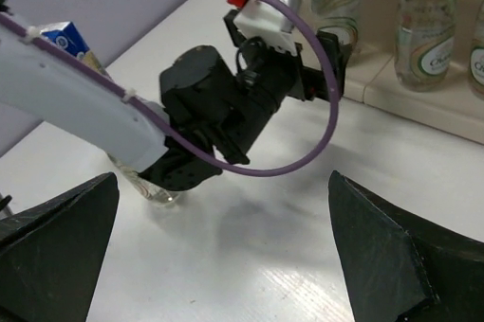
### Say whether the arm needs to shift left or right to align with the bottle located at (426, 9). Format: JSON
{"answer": "right"}

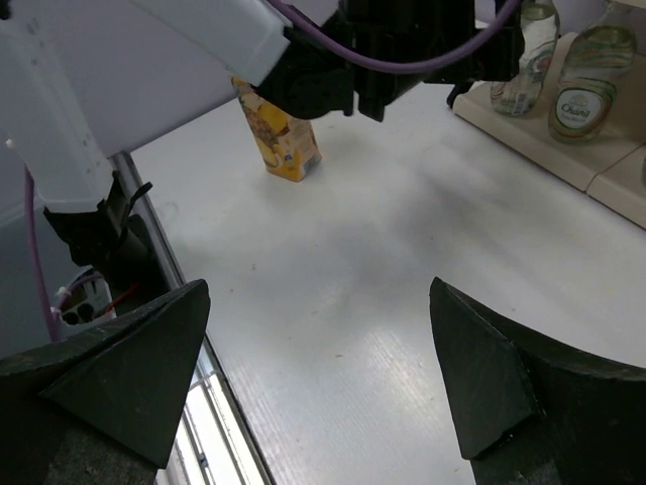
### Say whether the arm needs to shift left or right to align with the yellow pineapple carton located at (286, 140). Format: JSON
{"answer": "left"}

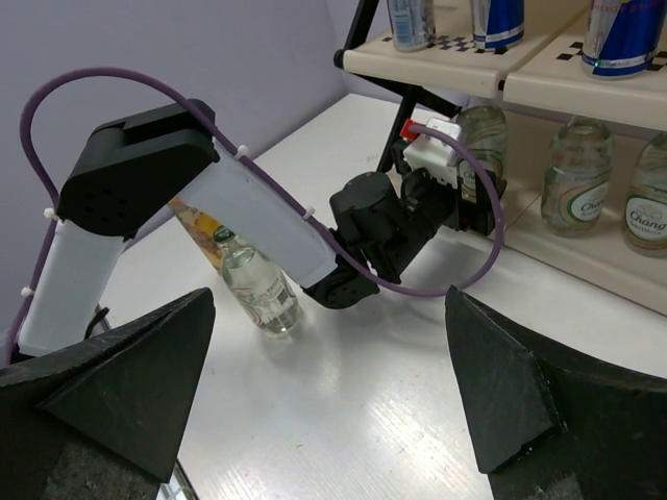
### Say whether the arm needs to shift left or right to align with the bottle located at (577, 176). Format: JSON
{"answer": "right"}

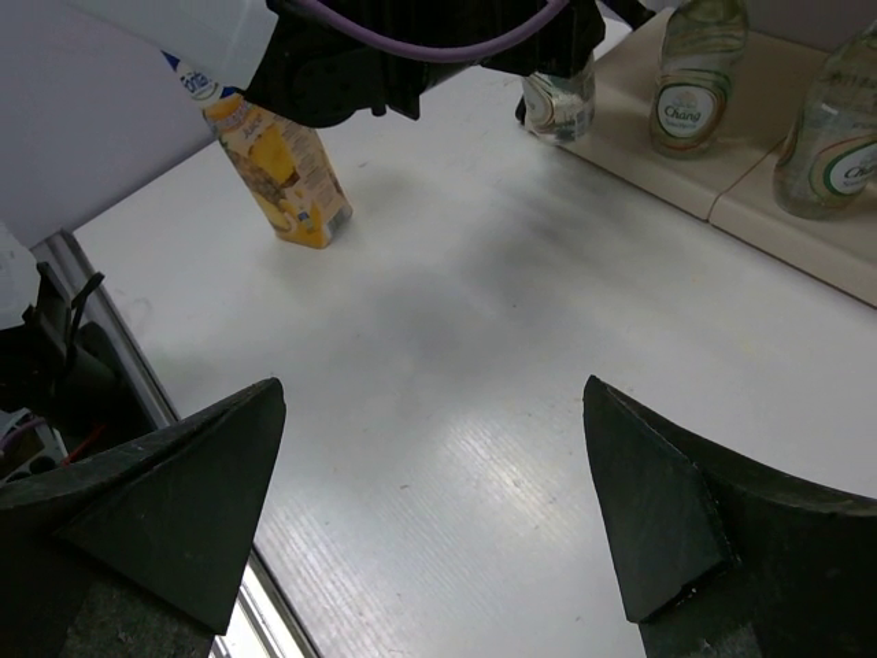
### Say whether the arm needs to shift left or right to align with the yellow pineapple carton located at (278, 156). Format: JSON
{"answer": "left"}

